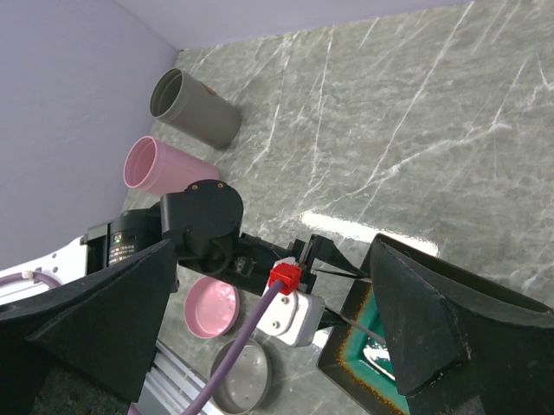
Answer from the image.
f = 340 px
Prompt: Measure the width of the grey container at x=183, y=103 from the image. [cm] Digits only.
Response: 9.9

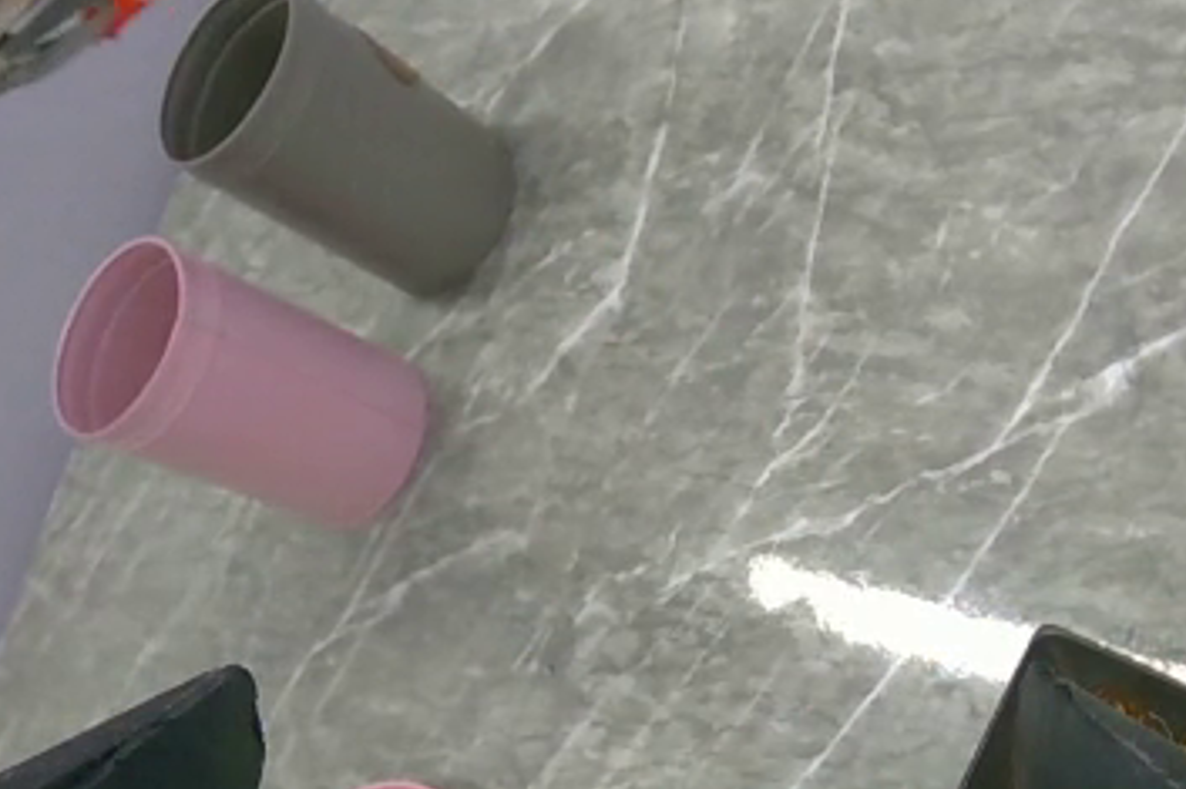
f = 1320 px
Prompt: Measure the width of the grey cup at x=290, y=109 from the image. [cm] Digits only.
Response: 10.0

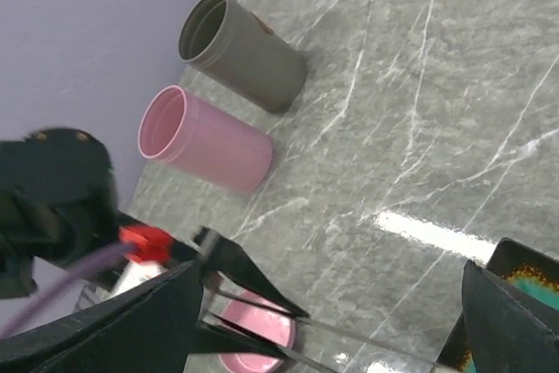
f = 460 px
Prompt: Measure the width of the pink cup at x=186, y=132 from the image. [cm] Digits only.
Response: 9.7

